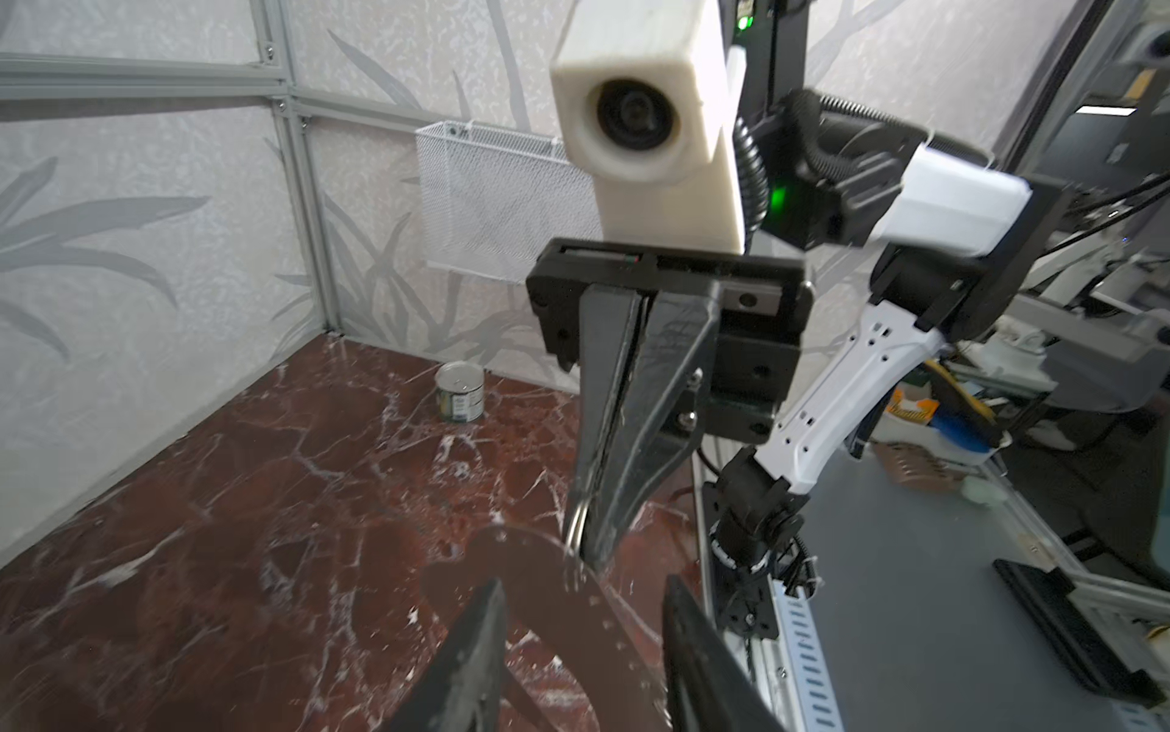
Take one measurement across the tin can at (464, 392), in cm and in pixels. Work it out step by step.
Actual size ≈ 6.9 cm
Edges: (436, 392), (483, 392)
Size in the image = 483 − 436 = 47 px
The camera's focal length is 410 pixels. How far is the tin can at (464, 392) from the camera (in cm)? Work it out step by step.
Depth = focal length × actual size / size in the image = 410 × 6.9 / 47 = 60.2 cm
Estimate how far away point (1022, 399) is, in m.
1.047
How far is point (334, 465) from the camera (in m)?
0.552
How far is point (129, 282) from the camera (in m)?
0.500
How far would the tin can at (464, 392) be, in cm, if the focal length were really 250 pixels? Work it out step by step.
Depth = focal length × actual size / size in the image = 250 × 6.9 / 47 = 36.7 cm
